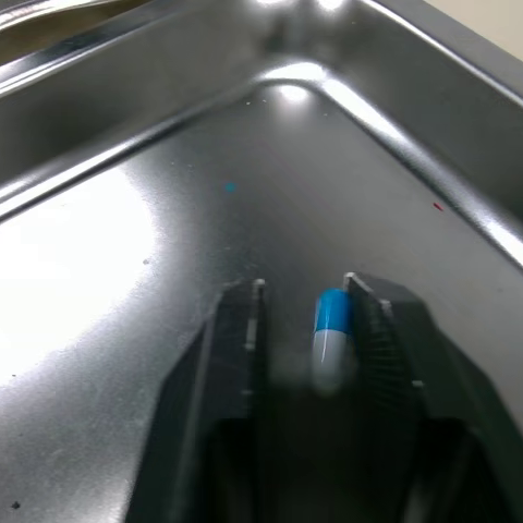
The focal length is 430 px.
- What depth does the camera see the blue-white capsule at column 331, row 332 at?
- 97 mm
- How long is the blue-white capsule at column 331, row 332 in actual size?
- 25 mm
